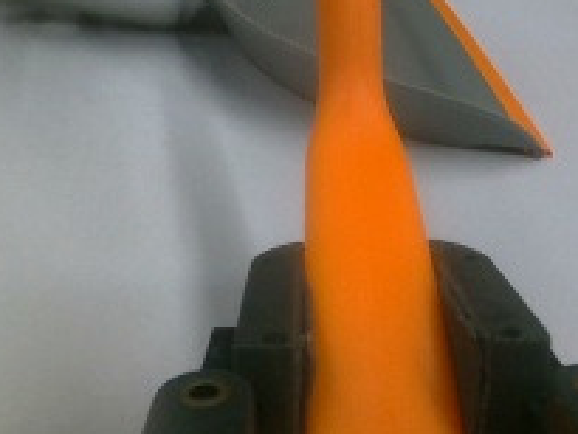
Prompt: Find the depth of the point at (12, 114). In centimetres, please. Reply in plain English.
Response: The distance from the camera to the point at (12, 114) is 23.3 cm.

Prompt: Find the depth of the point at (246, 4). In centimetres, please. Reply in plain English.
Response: The distance from the camera to the point at (246, 4) is 30.8 cm.

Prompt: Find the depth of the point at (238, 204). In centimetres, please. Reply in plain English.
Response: The distance from the camera to the point at (238, 204) is 21.2 cm.

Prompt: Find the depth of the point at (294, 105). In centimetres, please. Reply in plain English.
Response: The distance from the camera to the point at (294, 105) is 26.4 cm.

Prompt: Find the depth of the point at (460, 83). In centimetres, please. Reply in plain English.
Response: The distance from the camera to the point at (460, 83) is 28.6 cm.

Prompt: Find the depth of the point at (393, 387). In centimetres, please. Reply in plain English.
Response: The distance from the camera to the point at (393, 387) is 7.7 cm.

